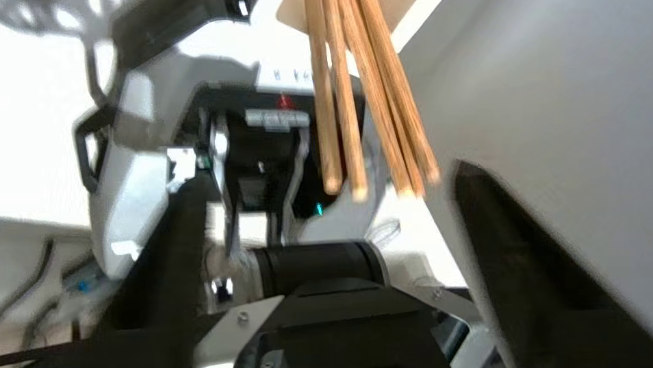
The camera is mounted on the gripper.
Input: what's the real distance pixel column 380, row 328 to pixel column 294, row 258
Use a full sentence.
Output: The direct distance between pixel column 380, row 328 and pixel column 294, row 258 works out to 14 cm.
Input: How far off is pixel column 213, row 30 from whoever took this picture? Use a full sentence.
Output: Seen from the camera, pixel column 213, row 30 lies at a depth of 55 cm.
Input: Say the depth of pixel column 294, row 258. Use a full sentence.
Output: The image puts pixel column 294, row 258 at a depth of 52 cm.
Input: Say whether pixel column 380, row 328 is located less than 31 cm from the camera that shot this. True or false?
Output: false
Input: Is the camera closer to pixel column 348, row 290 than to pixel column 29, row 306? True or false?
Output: true
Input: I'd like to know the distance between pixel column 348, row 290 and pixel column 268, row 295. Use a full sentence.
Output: The actual distance between pixel column 348, row 290 and pixel column 268, row 295 is close to 9 cm.
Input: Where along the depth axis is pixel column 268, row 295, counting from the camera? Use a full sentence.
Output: The camera sees pixel column 268, row 295 at a depth of 49 cm.
